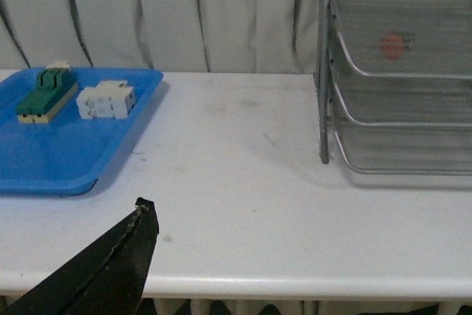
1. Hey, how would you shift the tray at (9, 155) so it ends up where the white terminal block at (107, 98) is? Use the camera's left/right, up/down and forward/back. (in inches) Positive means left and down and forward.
[-4.2, -3.1, 2.4]
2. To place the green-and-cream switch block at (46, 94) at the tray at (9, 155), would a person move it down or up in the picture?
down
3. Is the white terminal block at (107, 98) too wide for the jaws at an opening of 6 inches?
No.
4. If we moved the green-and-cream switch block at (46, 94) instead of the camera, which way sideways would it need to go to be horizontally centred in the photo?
right
